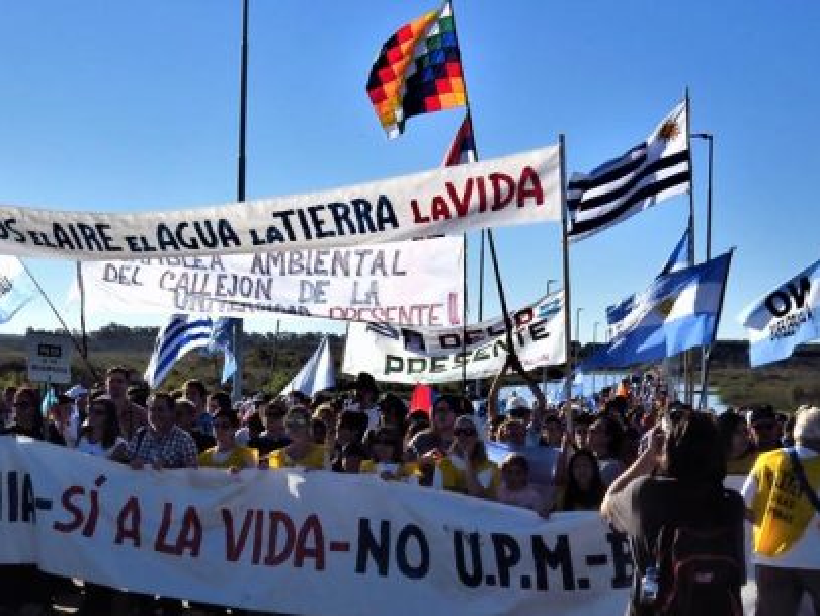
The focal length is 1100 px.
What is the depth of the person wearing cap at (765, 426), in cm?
762.5
